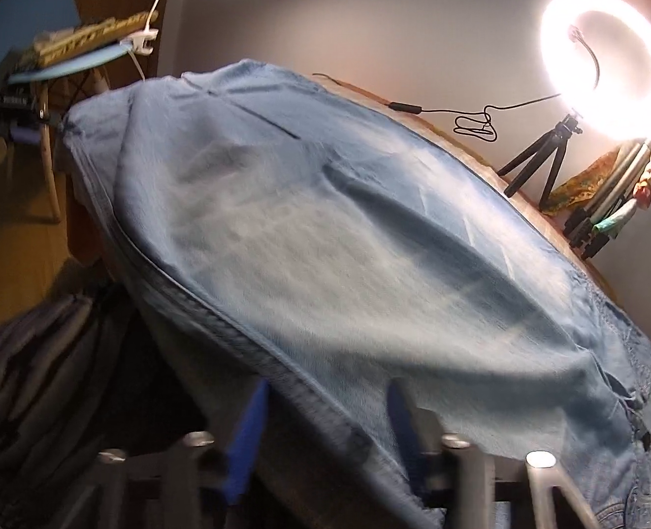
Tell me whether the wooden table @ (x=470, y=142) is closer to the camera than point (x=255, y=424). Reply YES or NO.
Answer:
NO.
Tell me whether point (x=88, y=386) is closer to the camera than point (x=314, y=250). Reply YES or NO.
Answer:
YES.
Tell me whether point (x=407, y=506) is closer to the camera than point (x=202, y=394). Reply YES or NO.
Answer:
YES.
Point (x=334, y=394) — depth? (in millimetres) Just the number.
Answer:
128
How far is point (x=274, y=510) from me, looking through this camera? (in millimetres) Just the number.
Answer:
101
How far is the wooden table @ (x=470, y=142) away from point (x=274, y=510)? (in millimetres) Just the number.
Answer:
664
